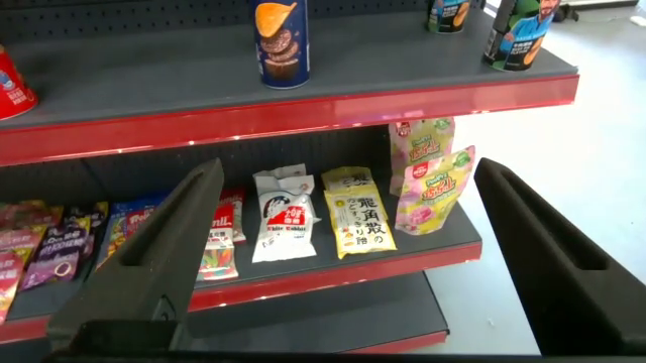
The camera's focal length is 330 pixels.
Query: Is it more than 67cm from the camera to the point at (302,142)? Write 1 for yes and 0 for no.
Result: 1
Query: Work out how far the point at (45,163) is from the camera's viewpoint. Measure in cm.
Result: It's 77.6cm away.
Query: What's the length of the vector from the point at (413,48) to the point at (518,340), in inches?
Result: roughly 46.9in
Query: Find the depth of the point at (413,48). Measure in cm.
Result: Approximately 50.8cm.
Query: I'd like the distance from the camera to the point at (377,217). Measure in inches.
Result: 31.7in, roughly.
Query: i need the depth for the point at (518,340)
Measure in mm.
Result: Looks like 1197mm.
